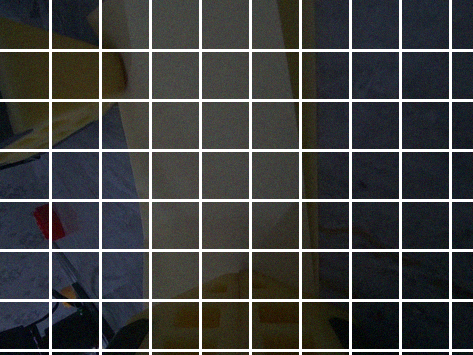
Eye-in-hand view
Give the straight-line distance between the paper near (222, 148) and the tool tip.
46 millimetres
